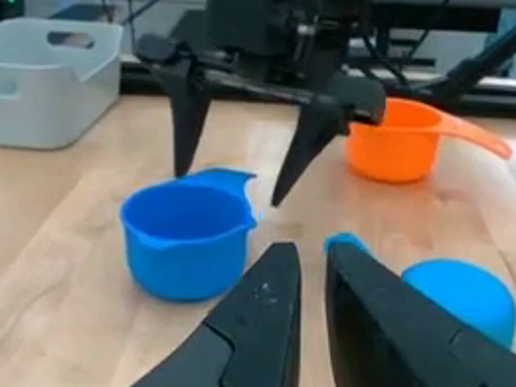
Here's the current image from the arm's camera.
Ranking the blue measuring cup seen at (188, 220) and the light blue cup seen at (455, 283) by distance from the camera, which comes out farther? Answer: Comparing how far the blue measuring cup seen at (188, 220) and the light blue cup seen at (455, 283) are from the camera, the farther is the blue measuring cup.
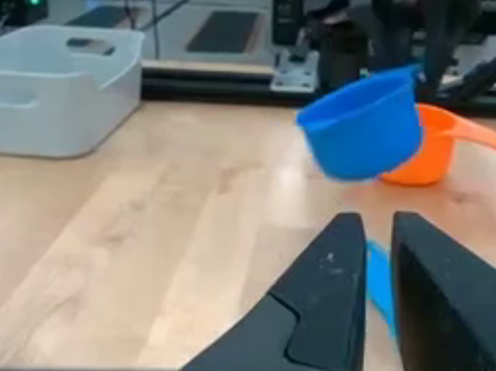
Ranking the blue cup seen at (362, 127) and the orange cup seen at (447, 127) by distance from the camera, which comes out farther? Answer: Comparing how far the blue cup seen at (362, 127) and the orange cup seen at (447, 127) are from the camera, the farther is the orange cup.
